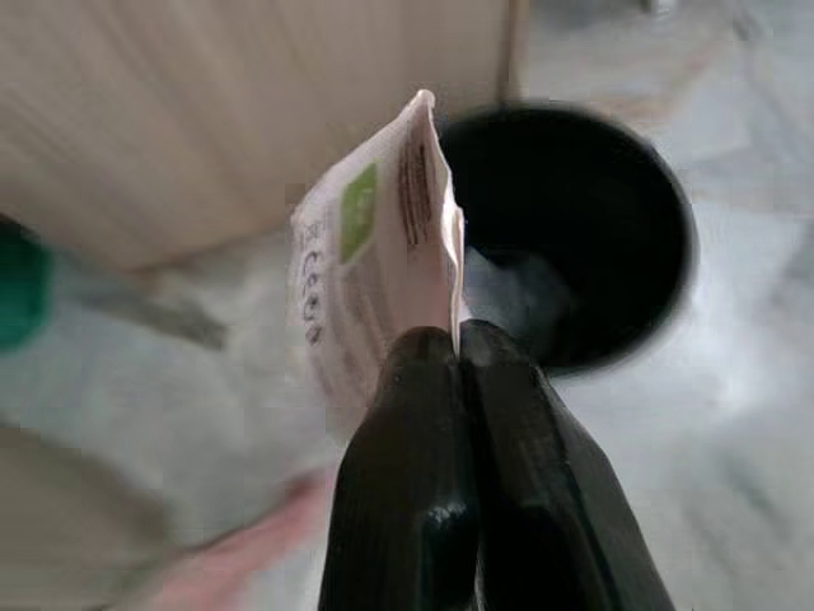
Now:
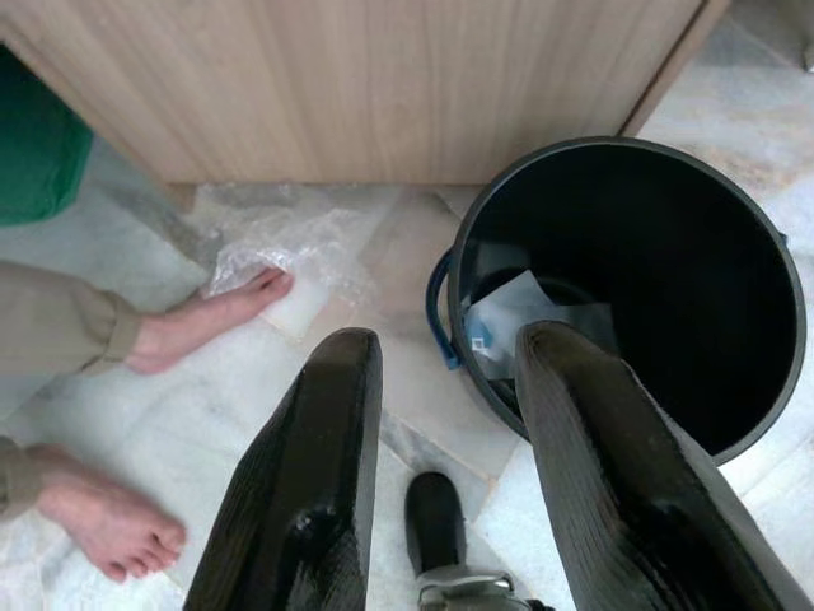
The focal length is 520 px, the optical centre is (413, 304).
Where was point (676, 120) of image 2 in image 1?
[554, 83]
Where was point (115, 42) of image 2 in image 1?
[49, 154]
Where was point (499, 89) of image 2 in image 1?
[383, 96]
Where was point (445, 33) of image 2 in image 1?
[320, 63]
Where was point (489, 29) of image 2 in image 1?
[354, 49]
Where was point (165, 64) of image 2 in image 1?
[97, 160]
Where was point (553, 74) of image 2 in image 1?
[422, 69]
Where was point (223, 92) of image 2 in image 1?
[153, 171]
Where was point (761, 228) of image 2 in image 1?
[628, 136]
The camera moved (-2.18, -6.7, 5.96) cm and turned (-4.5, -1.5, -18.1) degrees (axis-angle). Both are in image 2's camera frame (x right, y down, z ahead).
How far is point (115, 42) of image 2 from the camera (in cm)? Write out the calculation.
In image 1: (49, 154)
Lens distortion: small
With the camera's turn undone = (49, 154) rotated by (4.5, 1.5, 18.1) degrees = (128, 5)
Parallax in y = 5 − 42 = -37 px
Pixels from centre = 5 − 304 = -299 px
Depth = (focal length × move down − pixels from centre × move ahead) ÷ parallax = (520 × (-6.7) − (-299) × 5.96) ÷ (-37) = (-3484 − (-1782.04)) ÷ (-37) = -1701.96 ÷ (-37) = 46.0 cm
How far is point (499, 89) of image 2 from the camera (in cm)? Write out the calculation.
In image 1: (383, 96)
Lens distortion: small
With the camera's turn undone = (383, 96) rotated by (4.5, 1.5, 18.1) degrees = (471, 51)
Parallax in y = 51 − 89 = -38 px
Pixels from centre = 51 − 304 = -253 px
Depth = (focal length × move down − pixels from centre × move ahead) ÷ parallax = (520 × (-6.7) − (-253) × 5.96) ÷ (-38) = (-3484 − (-1507.88)) ÷ (-38) = -1976.12 ÷ (-38) = 52.0 cm
